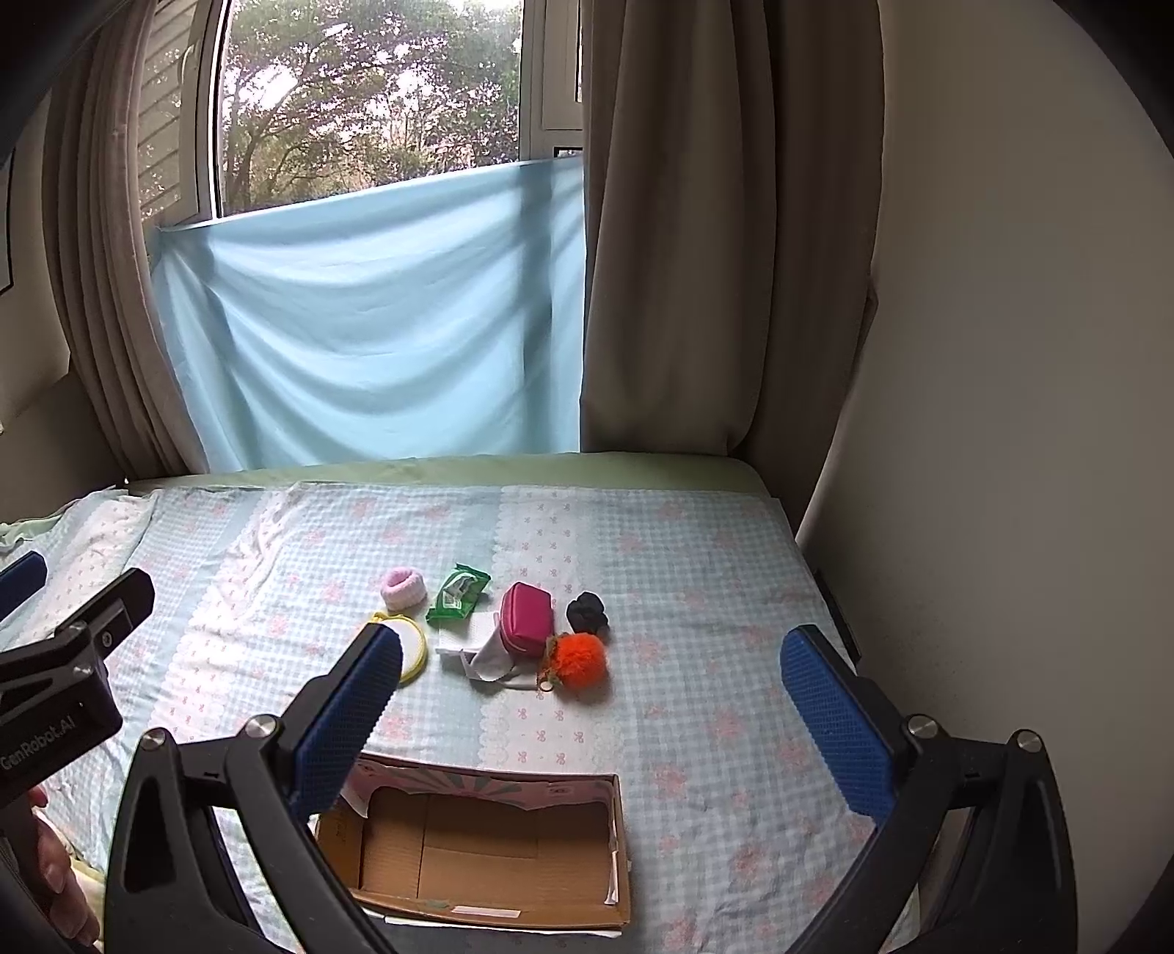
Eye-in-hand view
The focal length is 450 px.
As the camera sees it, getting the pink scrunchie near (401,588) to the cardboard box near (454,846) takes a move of 5.0 inches right, 10.4 inches down and 9.5 inches back.
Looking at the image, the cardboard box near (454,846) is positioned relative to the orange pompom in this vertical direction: down.
